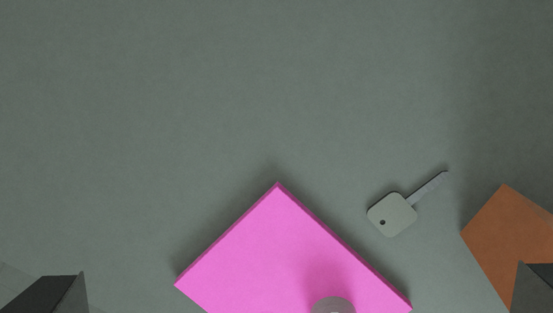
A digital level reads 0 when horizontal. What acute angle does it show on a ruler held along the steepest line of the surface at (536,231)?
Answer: around 90°
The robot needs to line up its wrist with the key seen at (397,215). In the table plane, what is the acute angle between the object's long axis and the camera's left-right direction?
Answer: around 43°
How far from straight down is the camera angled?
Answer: around 20°
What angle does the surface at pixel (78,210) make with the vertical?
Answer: around 90°
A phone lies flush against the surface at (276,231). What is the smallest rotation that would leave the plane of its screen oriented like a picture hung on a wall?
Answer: around 90°
